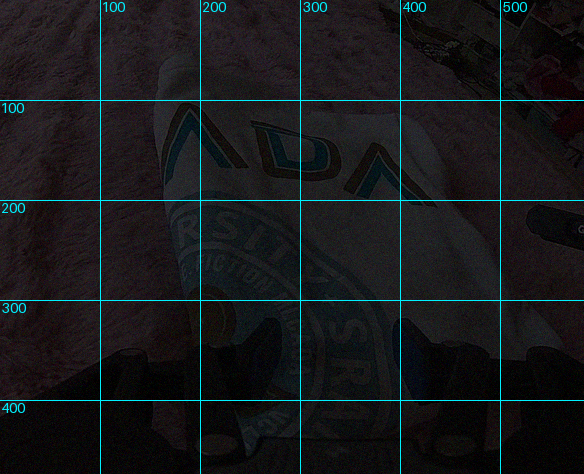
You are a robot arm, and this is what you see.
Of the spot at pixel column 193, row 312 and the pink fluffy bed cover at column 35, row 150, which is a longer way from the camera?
The pink fluffy bed cover at column 35, row 150
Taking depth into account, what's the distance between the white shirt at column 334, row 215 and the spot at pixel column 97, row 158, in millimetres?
173 millimetres
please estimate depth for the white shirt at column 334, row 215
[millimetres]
268 millimetres
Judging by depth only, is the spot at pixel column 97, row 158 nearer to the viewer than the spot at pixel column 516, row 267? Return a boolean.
True
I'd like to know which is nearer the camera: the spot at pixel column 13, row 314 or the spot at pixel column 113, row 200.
The spot at pixel column 13, row 314
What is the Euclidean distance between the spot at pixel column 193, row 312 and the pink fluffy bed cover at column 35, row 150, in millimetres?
175 millimetres
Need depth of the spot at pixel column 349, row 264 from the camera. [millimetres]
235 millimetres
